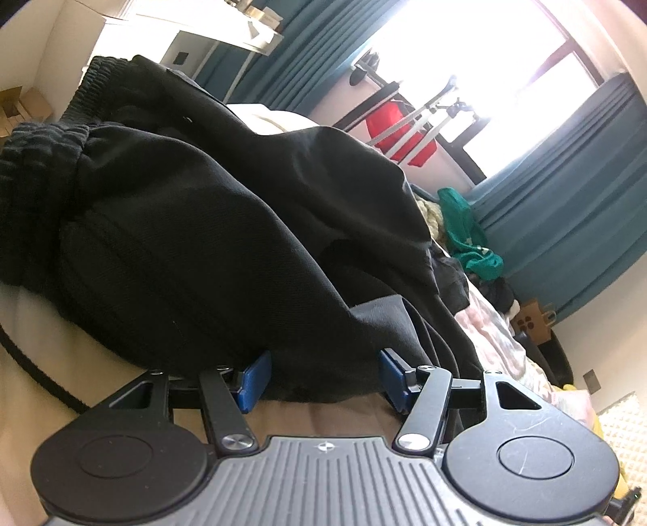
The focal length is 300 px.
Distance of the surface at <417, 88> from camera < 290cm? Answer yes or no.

Yes.

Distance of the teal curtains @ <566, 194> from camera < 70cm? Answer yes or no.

No.

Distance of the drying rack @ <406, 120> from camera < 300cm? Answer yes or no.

Yes.

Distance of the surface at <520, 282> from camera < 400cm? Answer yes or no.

Yes.

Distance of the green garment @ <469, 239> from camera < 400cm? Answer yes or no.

Yes.

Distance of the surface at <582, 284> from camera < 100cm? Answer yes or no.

No.

